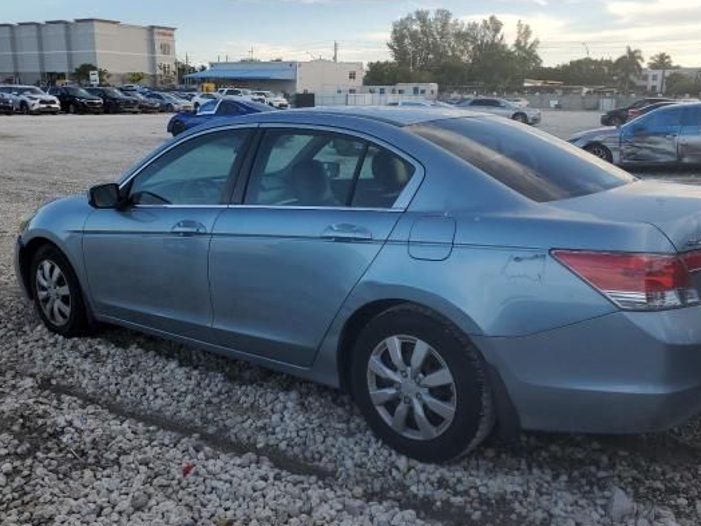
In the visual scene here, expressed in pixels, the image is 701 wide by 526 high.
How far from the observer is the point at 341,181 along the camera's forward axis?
142 inches

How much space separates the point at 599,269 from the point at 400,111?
158 cm

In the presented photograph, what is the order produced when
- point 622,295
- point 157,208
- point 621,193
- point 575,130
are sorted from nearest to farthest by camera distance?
point 622,295
point 621,193
point 157,208
point 575,130

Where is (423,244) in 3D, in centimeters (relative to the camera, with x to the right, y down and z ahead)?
(31, -8, 314)

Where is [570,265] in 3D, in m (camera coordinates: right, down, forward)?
(0.85, 0.01, 2.81)

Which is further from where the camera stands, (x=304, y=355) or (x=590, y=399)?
(x=304, y=355)

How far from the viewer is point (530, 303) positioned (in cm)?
287

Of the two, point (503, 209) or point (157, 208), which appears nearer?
point (503, 209)

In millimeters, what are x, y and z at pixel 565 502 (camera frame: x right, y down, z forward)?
(896, 999, 3039)

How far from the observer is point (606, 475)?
3216 mm

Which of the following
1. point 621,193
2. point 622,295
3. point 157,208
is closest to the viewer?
point 622,295

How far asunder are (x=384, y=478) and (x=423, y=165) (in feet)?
4.63

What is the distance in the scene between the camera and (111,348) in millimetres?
4859

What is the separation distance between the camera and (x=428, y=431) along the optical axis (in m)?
3.25

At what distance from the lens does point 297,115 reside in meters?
3.95

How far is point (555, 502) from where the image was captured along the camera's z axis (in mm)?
3042

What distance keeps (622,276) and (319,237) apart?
1405 mm

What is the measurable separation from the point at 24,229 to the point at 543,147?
139 inches

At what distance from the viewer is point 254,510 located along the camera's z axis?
305cm

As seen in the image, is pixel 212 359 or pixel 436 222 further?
pixel 212 359

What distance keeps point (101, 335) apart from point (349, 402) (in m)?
2.04

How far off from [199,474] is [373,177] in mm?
1575

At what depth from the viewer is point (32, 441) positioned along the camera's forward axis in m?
3.67
